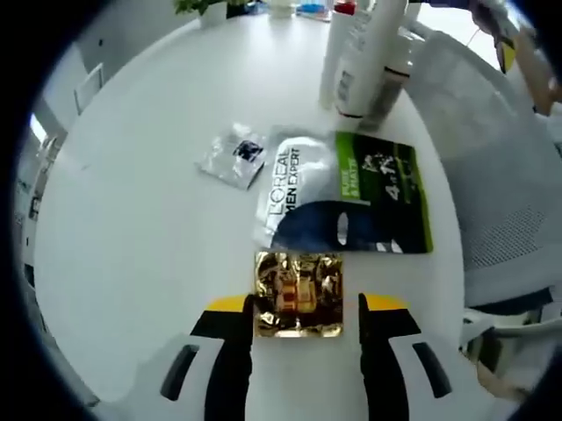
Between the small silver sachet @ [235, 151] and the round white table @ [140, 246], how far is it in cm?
12.9 centimetres
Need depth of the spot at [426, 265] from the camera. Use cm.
Its depth is about 13.5 centimetres.
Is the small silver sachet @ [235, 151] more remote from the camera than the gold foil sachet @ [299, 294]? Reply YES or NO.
YES
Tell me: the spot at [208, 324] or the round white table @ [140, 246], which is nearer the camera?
The spot at [208, 324] is closer to the camera.
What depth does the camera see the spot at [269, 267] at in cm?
Maybe 12.8 centimetres.
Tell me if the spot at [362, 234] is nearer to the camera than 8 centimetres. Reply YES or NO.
NO
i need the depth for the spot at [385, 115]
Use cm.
About 15.3 centimetres from the camera.
